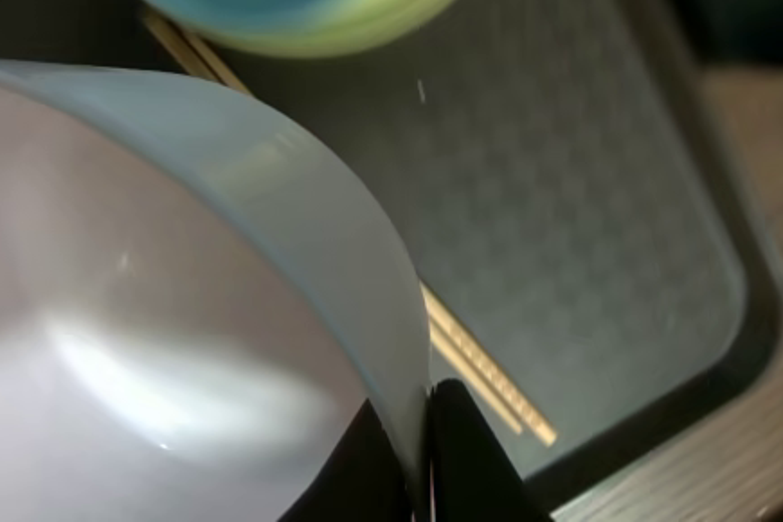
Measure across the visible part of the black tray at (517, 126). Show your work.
Real size: about 22.3 cm
Opposite edges: (443, 13), (690, 423)
Size in pixels = sqrt((690 - 443)^2 + (423 - 13)^2) = 479 px
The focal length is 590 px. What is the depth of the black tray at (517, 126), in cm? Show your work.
Distance from the camera = focal length * real size / size in pixels = 590 * 22.3 / 479 = 27.5 cm
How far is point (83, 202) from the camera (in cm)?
10.3
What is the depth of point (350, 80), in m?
0.26
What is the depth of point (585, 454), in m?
0.28
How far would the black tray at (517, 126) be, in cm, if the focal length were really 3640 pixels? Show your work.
Distance from the camera = focal length * real size / size in pixels = 3640 * 22.3 / 479 = 169.5 cm
